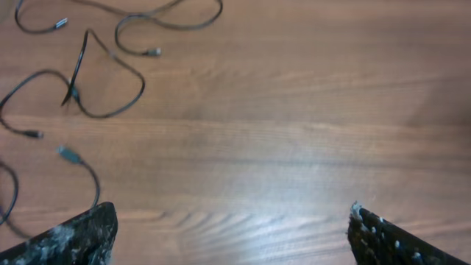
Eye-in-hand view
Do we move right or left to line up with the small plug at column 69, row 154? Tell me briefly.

It's left for the small plug at column 69, row 154.

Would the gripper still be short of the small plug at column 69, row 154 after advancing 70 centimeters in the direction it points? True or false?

False.

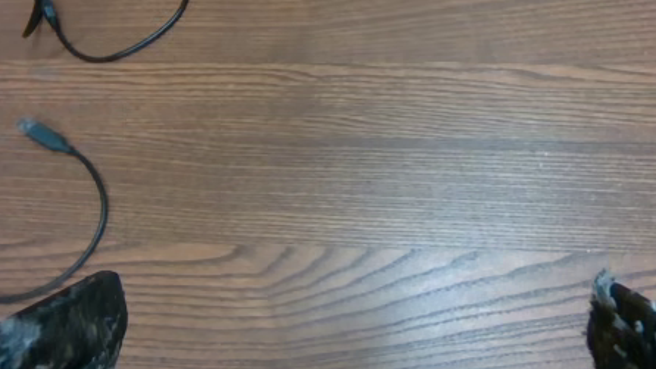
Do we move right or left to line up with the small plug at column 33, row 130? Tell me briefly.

It's left for the small plug at column 33, row 130.

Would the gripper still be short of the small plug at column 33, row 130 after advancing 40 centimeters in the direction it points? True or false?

False.

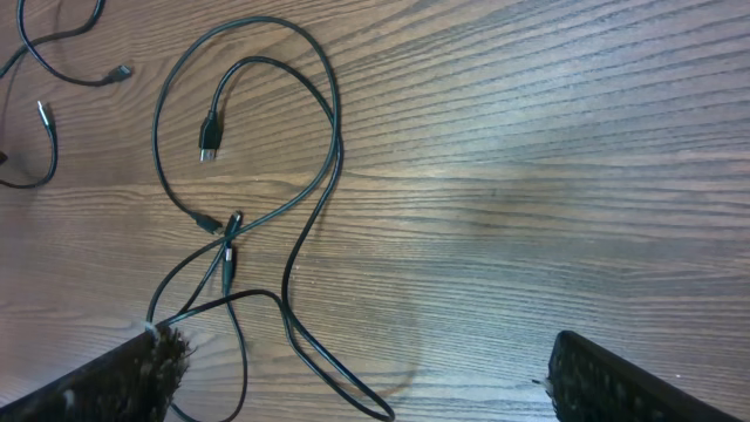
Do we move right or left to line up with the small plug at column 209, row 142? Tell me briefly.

It's left for the small plug at column 209, row 142.

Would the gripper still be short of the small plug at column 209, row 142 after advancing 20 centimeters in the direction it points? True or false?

True.

